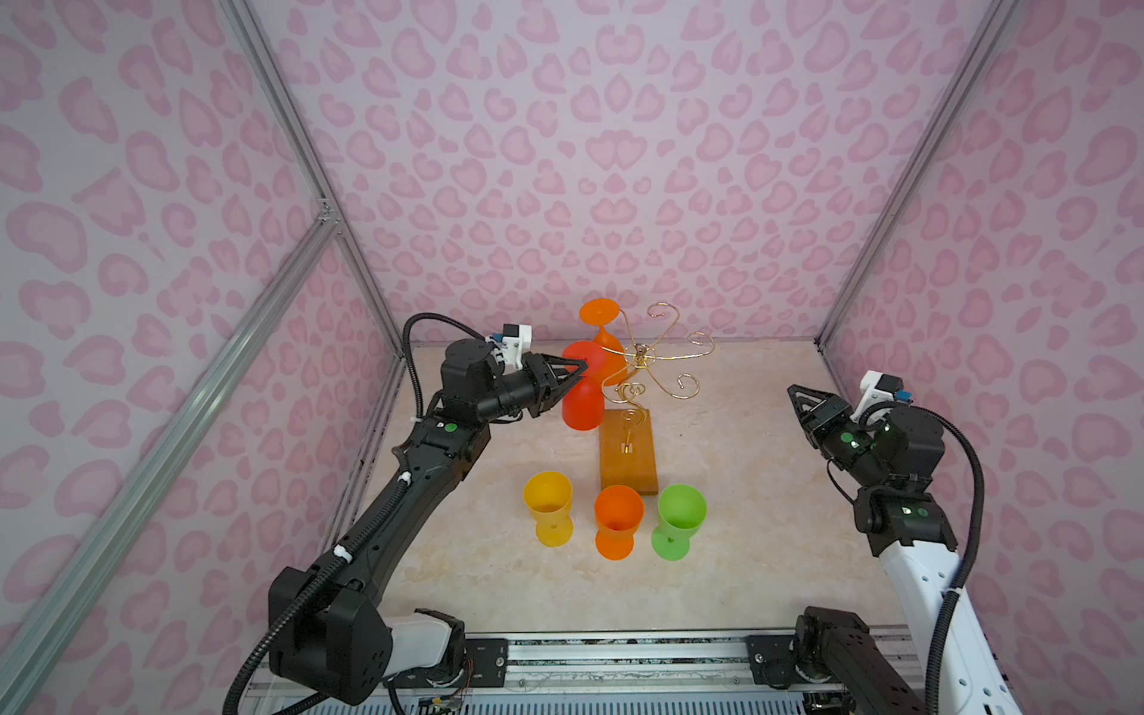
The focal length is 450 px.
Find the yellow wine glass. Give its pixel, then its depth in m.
(549, 494), 0.833 m
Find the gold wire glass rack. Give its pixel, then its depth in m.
(643, 355), 0.765 m
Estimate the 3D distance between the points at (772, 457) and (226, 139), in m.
1.17
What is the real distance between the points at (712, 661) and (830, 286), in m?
0.91
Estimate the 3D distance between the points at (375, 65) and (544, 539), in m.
0.91
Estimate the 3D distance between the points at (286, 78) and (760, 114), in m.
0.85
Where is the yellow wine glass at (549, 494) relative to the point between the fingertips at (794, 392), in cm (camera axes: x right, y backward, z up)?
-41.2, -10.1, -19.4
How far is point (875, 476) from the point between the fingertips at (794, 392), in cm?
18.9
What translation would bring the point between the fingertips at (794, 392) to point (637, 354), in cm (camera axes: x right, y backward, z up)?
-25.4, -3.3, 6.3
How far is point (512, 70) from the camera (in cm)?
78.4
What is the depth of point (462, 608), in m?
0.81
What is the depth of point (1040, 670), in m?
0.68
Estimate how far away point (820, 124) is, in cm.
85.0
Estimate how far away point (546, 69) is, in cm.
78.3
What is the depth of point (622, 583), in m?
0.83
